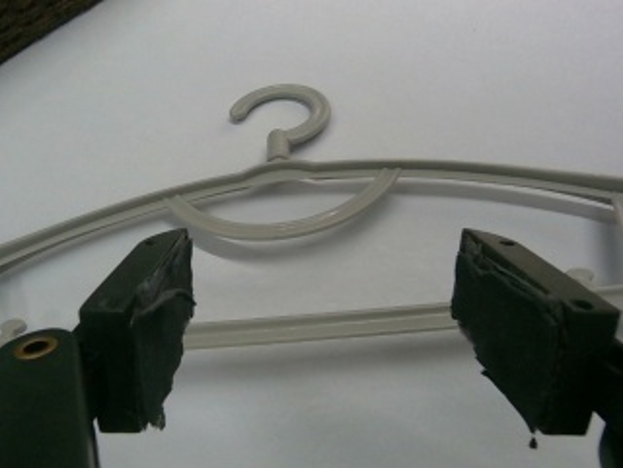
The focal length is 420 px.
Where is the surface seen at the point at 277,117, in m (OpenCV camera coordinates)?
(-0.022, -0.075, 0.272)

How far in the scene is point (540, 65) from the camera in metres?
0.281

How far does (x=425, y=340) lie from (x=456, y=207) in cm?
7.4

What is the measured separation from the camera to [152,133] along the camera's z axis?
27.3 cm

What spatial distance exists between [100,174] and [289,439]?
7.57 inches

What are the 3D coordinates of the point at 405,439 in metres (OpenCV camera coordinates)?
(0.035, 0.076, 0.158)

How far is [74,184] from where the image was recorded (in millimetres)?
252

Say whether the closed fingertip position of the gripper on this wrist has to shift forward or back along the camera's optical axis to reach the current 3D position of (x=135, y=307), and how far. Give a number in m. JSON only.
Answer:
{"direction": "back", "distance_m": 0.042}

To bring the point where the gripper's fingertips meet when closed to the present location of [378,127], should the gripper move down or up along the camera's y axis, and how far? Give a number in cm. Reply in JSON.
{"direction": "up", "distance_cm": 7.1}

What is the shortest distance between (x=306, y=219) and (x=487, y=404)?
0.109m

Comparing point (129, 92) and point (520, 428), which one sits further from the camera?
point (129, 92)

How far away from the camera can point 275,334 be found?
16.5 cm

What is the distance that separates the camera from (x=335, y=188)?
23.3 cm

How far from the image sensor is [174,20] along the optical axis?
1.180 ft

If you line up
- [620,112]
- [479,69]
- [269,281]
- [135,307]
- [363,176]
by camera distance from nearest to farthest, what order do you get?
[135,307], [269,281], [363,176], [620,112], [479,69]

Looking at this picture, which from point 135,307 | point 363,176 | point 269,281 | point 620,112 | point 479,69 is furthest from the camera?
point 479,69

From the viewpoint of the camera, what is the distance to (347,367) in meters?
0.175

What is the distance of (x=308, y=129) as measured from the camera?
254 mm

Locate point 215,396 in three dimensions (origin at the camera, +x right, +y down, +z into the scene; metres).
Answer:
(-0.040, 0.067, 0.171)

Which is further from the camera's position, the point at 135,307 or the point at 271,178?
the point at 271,178

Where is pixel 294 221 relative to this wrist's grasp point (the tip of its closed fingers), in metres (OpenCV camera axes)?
(-0.011, -0.013, 0.096)

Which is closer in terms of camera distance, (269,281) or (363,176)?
(269,281)

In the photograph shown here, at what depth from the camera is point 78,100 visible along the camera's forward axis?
30.3cm

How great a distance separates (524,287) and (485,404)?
104 mm

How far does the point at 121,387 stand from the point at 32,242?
0.187 meters

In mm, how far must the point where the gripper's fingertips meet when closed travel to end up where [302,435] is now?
85

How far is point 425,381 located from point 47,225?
0.708 feet
